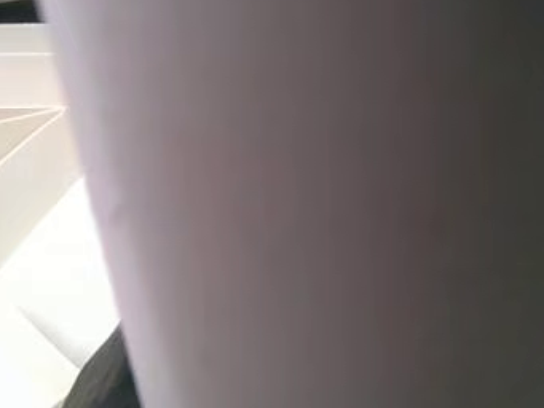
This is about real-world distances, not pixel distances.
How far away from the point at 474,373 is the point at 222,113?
29 millimetres

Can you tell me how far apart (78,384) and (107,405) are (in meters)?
0.013

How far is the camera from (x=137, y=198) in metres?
0.061

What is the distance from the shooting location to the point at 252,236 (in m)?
0.052

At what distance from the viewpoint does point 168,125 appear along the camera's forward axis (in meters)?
0.055

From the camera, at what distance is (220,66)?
4.9 cm

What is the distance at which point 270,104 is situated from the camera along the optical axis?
0.157 feet

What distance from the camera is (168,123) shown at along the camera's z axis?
0.055 meters

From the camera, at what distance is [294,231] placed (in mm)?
51

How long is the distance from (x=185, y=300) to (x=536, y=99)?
3.5 centimetres

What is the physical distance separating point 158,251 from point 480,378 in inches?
1.20

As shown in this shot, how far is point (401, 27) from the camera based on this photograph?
4.2cm

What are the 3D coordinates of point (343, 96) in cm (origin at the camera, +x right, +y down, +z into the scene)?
(0.5, -0.8, 4.5)

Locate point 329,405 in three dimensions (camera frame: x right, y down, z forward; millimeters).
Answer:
(5, 17, 56)

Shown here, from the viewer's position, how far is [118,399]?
6.7 centimetres

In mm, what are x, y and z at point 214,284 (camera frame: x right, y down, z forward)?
(-5, 7, 56)

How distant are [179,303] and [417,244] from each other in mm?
24
